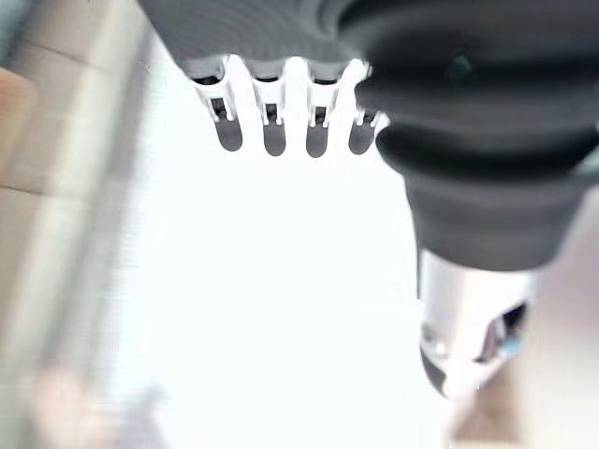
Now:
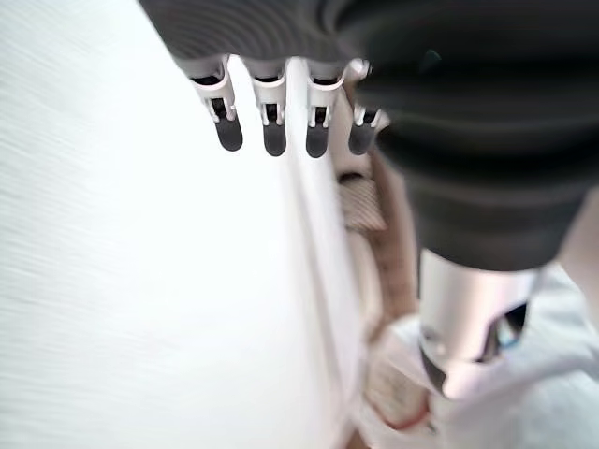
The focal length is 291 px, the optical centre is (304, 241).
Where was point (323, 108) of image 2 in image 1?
on the gripper
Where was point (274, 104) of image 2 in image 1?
on the gripper
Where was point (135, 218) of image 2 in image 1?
[274, 288]
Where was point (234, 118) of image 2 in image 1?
on the gripper
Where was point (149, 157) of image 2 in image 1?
[291, 234]
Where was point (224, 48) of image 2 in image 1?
on the gripper
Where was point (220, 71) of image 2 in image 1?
on the gripper
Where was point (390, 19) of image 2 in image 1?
on the gripper
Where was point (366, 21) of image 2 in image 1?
on the gripper
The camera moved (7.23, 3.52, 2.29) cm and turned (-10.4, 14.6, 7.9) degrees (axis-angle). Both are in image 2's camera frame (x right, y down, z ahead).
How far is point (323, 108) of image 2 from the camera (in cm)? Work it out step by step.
In image 1: it moves with the camera, so can't triangulate
Depth ≈ 19.4 cm
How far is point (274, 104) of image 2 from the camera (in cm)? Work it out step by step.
In image 1: it moves with the camera, so can't triangulate
Depth ≈ 18.1 cm
